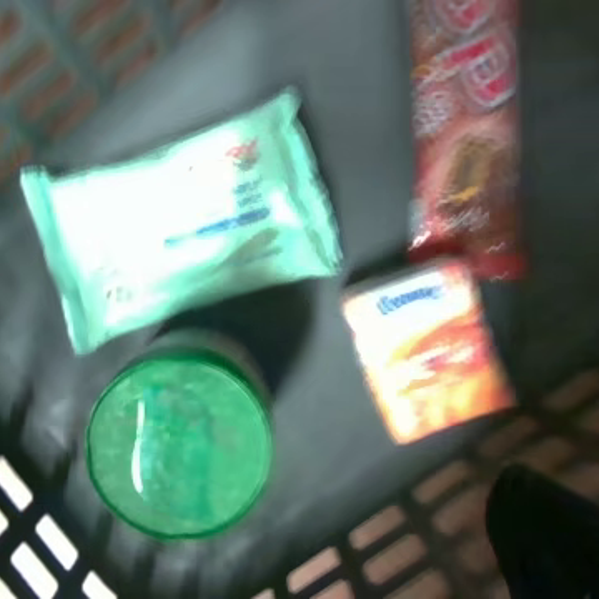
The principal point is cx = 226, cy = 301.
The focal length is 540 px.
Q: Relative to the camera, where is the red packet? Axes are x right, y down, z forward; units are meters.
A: 0.106, -0.079, 0.241
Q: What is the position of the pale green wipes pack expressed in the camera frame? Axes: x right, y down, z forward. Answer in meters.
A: -0.020, -0.036, 0.238
